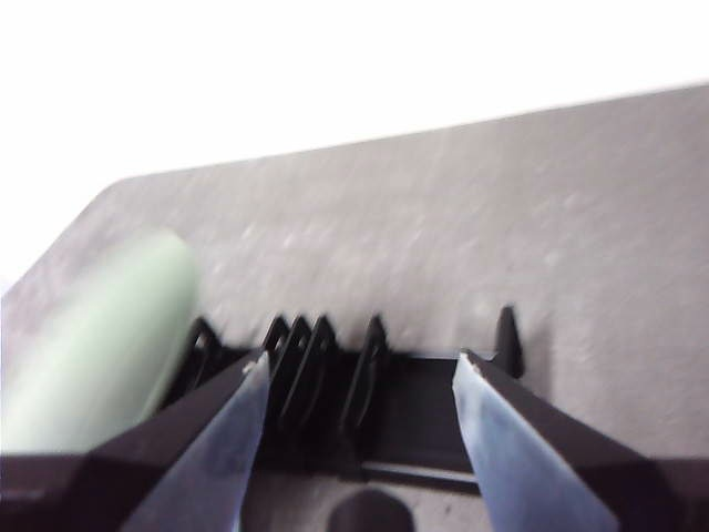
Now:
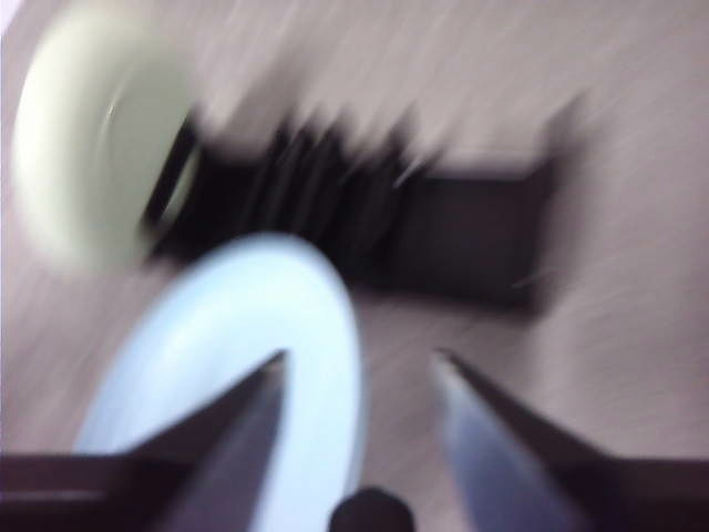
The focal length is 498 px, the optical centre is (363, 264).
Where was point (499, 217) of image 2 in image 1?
hidden
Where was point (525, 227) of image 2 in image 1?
hidden
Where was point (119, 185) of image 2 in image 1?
[125, 379]
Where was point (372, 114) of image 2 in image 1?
[354, 316]
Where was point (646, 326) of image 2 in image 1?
hidden
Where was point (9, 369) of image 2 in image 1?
out of view
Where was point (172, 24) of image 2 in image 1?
[190, 247]
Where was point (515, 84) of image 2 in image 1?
[473, 291]
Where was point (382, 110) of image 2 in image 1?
[363, 312]
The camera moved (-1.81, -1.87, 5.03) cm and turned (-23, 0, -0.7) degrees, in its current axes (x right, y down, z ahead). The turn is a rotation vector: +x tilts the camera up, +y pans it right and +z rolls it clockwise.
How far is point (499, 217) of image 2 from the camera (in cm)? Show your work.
Match in image 1: hidden, so can't triangulate
Depth by eye ~ 38.1 cm
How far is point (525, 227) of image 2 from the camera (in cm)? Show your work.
Match in image 1: hidden, so can't triangulate
Depth by eye ~ 37.0 cm
